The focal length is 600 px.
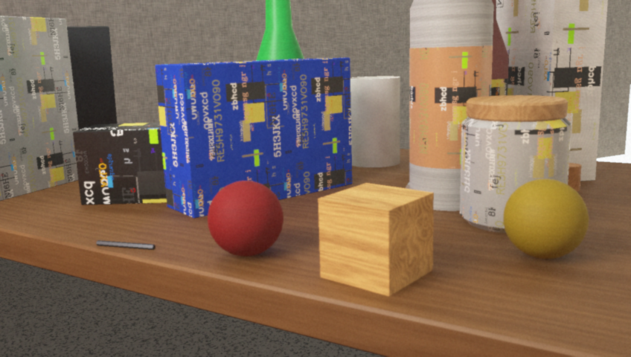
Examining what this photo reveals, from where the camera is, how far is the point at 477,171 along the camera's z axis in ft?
1.595

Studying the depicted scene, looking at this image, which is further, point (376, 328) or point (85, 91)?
point (85, 91)

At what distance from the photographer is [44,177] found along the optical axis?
0.702m

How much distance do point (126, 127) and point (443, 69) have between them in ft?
1.084

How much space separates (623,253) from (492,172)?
11.1 cm

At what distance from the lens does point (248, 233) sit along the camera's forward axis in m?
0.422

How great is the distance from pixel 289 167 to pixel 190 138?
11.7 centimetres

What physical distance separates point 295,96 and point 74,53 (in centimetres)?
38.4

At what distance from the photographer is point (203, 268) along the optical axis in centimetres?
42.8

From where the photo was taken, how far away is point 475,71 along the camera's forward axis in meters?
0.533

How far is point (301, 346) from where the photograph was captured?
2.045m

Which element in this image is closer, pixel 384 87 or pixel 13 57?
pixel 13 57

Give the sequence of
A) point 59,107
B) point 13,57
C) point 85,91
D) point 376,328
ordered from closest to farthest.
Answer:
point 376,328 → point 13,57 → point 59,107 → point 85,91

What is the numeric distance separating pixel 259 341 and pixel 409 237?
71.23 inches

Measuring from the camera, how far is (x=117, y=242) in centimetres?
48.1

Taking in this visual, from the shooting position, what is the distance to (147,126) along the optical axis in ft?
2.081

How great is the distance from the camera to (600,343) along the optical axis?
304mm

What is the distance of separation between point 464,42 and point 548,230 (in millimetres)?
202

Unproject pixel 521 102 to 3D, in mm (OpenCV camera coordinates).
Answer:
(161, -60, 467)

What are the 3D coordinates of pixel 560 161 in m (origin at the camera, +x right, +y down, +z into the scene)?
(0.194, -0.014, 0.472)

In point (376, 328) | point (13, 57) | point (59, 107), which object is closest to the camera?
point (376, 328)

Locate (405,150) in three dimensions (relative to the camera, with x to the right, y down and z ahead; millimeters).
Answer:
(135, -42, 893)
